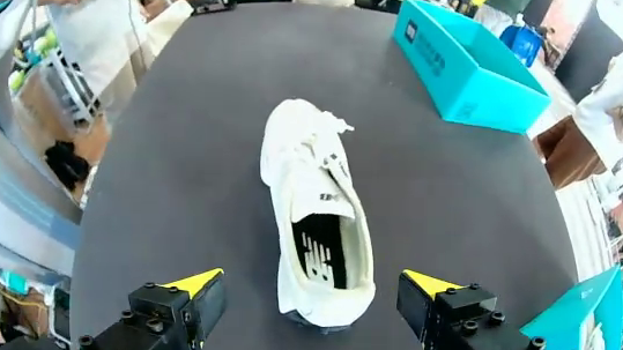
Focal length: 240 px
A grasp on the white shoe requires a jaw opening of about 0.073 m.
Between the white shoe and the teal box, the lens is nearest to the white shoe.
